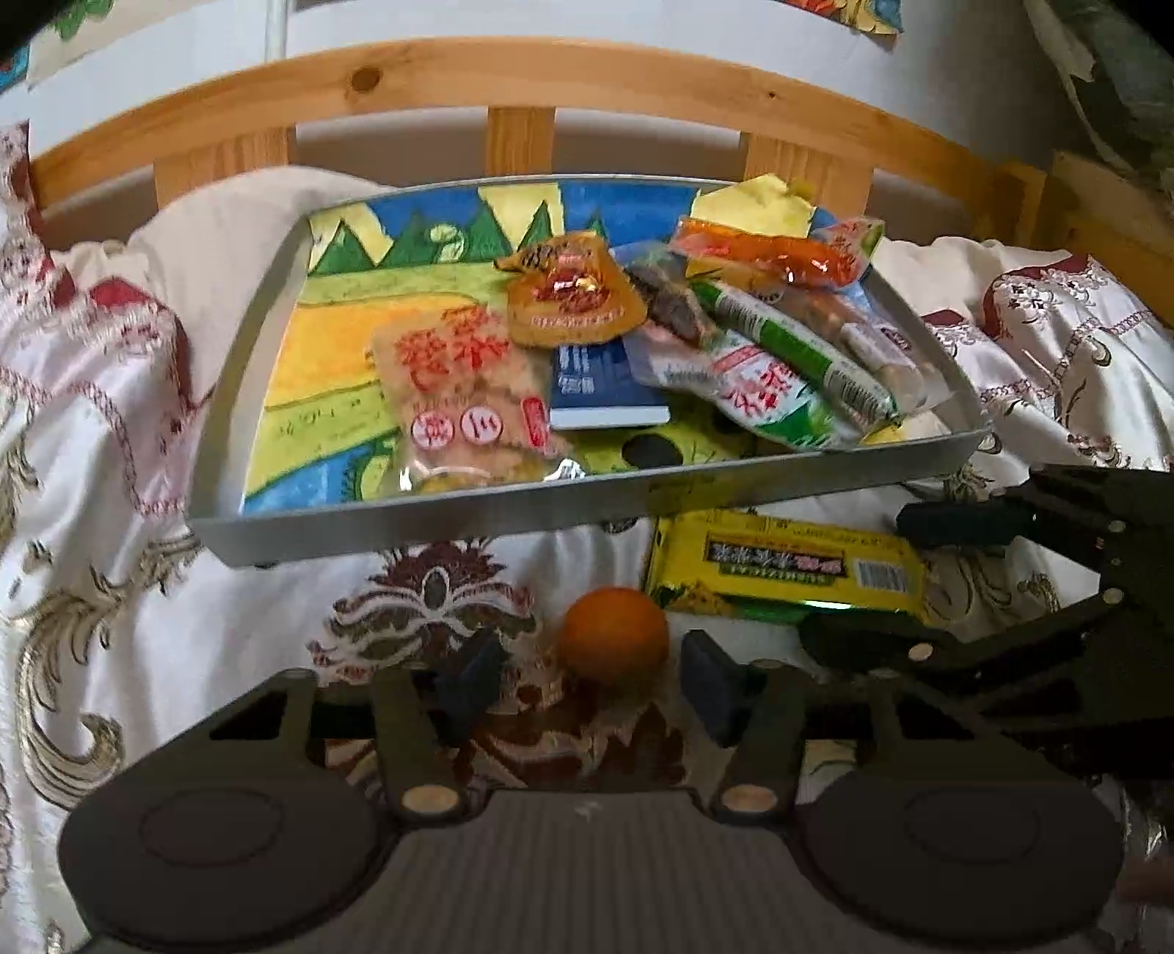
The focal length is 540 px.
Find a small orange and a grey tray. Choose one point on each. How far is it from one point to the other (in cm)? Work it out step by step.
Small orange: at (613, 643), depth ≈ 16.1 cm
Grey tray: at (513, 507), depth ≈ 18.7 cm
Gap across the image ≈ 5.3 cm
Depth gap = 18.7 - 16.1 = 2.6 cm
Distance = √(gap across the image² + depth gap²) = √(5.3² + 2.6²) = 5.9 cm
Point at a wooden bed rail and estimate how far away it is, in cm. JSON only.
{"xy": [513, 74], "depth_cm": 27.2}
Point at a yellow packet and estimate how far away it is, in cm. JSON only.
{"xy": [786, 566], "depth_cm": 18.6}
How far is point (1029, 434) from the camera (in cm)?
23.2
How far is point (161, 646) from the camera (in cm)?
14.8
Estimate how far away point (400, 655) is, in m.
0.160
